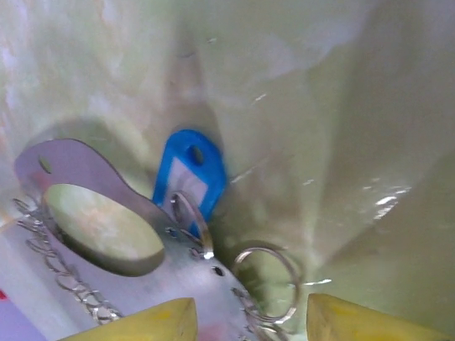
> Give the end-effector-frame move to the blue-tagged key, all three parts. Roughly is fine. Say it as you would aloud.
left: two centimetres, up: four centimetres and forward: two centimetres
